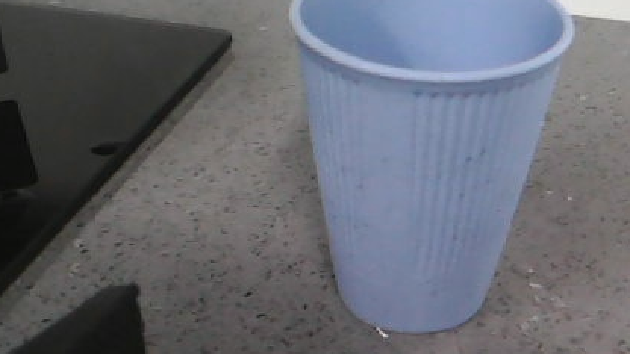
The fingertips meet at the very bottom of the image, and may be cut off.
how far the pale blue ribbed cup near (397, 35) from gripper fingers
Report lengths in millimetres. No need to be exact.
About 150 mm.
